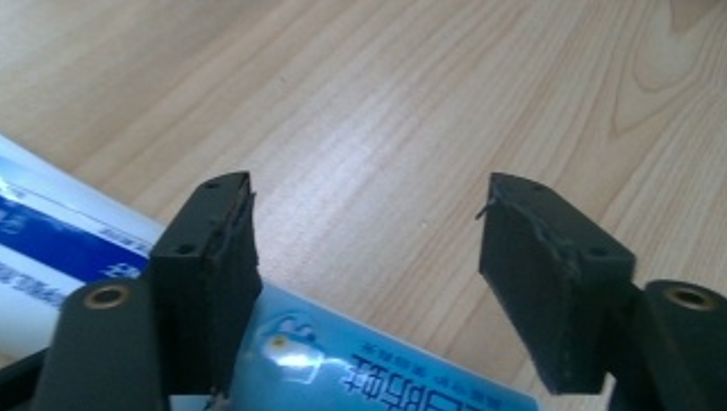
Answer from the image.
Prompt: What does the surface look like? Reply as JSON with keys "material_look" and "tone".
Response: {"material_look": "wood grain", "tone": "light"}

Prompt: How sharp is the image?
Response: Slightly blurry

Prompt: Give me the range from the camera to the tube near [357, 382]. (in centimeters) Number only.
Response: 10

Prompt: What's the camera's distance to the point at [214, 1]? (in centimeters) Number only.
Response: 19

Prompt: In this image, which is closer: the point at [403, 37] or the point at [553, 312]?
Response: point at [553, 312]

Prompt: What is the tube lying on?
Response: The tube is lying on a wood-grain surface.

